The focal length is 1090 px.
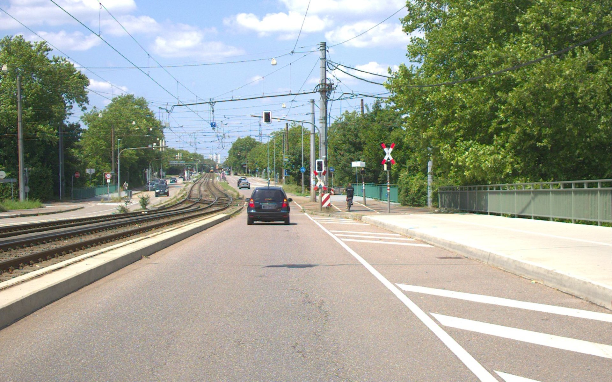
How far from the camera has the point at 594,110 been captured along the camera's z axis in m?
52.0

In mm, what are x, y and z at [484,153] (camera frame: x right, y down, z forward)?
(7389, -1370, 44644)

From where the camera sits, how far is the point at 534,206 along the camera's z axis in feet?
123

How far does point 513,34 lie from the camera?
2154 inches

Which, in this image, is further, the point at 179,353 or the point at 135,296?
the point at 135,296

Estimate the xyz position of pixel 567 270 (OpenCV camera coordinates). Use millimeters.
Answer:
(3671, 1161, 15225)

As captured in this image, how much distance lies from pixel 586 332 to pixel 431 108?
128ft

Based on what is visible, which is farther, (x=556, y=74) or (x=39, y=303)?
(x=556, y=74)

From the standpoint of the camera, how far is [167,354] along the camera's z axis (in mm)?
9311

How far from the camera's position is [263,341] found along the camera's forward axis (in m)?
10.1

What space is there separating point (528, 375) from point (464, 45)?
40.9 metres

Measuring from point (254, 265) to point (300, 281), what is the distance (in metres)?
3.24

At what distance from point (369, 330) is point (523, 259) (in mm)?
7672

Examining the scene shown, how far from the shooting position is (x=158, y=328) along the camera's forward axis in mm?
10959

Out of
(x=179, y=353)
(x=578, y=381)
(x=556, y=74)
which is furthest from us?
(x=556, y=74)

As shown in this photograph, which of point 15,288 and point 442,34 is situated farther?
point 442,34

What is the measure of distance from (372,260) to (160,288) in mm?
6724

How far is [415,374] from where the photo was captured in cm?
848

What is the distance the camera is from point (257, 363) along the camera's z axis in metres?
8.96

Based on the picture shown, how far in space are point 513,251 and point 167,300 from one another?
317 inches

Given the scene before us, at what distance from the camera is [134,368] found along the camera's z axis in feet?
28.4

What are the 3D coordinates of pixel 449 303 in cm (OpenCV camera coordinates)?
(178, 141, 1330)

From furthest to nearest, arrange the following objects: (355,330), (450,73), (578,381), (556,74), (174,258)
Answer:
(450,73) → (556,74) → (174,258) → (355,330) → (578,381)
